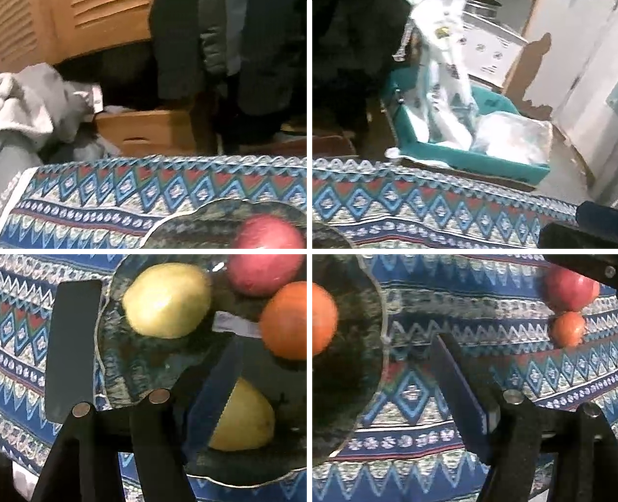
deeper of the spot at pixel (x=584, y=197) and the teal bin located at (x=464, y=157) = spot at pixel (x=584, y=197)
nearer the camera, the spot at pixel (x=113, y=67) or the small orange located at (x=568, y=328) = small orange located at (x=568, y=328)
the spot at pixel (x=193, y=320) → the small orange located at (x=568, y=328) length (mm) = 402
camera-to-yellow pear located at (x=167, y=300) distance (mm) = 215
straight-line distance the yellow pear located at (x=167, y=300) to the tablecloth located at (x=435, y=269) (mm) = 253
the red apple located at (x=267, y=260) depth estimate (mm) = 230
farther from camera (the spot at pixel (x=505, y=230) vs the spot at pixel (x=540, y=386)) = spot at pixel (x=505, y=230)
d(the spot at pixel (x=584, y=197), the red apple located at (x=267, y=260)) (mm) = 1669
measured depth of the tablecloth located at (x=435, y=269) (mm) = 287
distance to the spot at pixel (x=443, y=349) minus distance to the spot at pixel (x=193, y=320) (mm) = -136
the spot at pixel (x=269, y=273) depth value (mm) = 233
